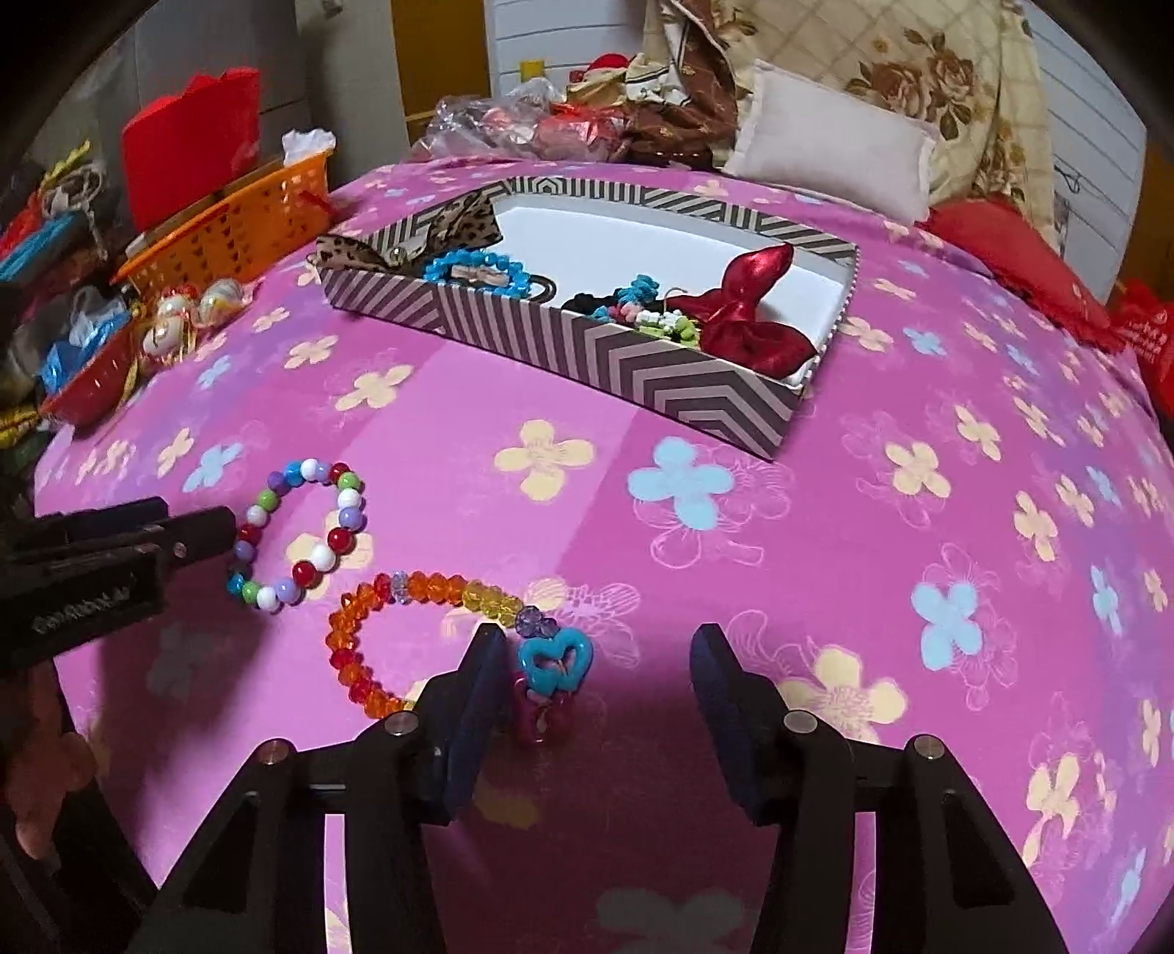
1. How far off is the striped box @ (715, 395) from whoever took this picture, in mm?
Approx. 158 millimeters
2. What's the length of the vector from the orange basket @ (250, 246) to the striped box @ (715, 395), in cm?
Approx. 57.2 centimeters
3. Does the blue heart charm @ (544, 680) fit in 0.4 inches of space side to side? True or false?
False
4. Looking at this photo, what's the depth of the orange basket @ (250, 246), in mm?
Approx. 353 millimeters
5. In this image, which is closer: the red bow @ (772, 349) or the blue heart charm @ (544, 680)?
The blue heart charm
